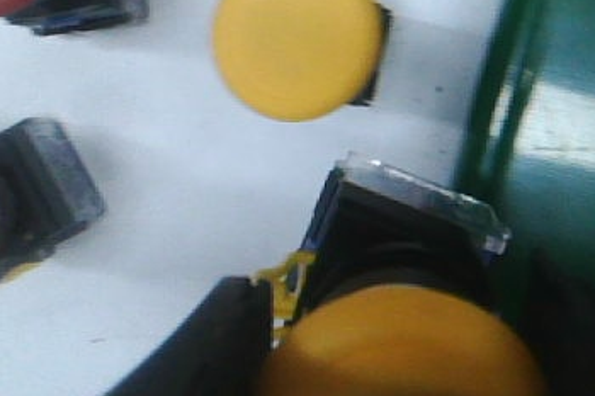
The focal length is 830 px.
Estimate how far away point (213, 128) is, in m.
0.263
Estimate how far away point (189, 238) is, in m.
0.266
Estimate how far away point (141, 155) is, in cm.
26.4
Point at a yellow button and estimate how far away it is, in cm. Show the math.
Position in the image: (298, 26)
Opposite edges: (213, 35), (381, 35)
Size in the image = 381 − 213 = 168 px
Physical size ≈ 3.8 cm
Depth = focal length × physical size ÷ size in the image = 830 × 3.8 ÷ 168 = 18.8 cm
